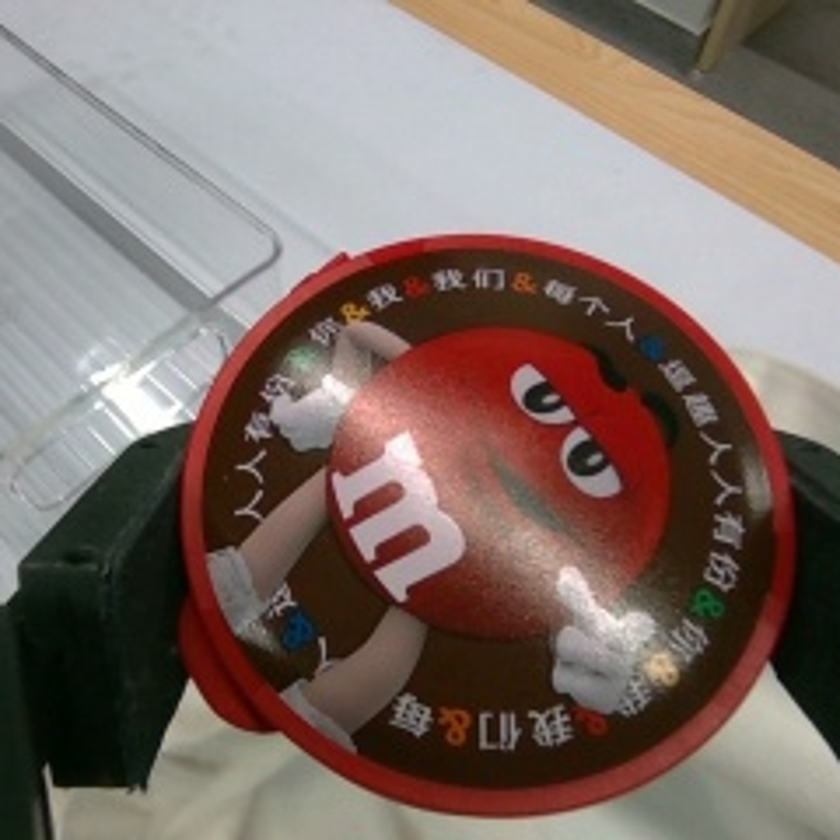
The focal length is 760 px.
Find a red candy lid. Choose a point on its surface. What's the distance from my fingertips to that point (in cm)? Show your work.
Where the fingertips would meet: at (461, 463), depth: about 11.2 cm
Red candy lid: at (488, 533), depth: about 7.6 cm
Ahead = object depth - fingertip depth = 7.6 - 11.2 = -3.6 cm
Right of the fingertips: about 0.0 cm
Down from the fingertips: about 0.5 cm
Distance = sqrt(ahead^2 + right^2 + down^2) = sqrt((-3.6)^2 + 0.0^2 + 0.5^2) = 3.6 cm
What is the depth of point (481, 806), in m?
0.068
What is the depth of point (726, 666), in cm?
7.2
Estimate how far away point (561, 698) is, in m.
0.071
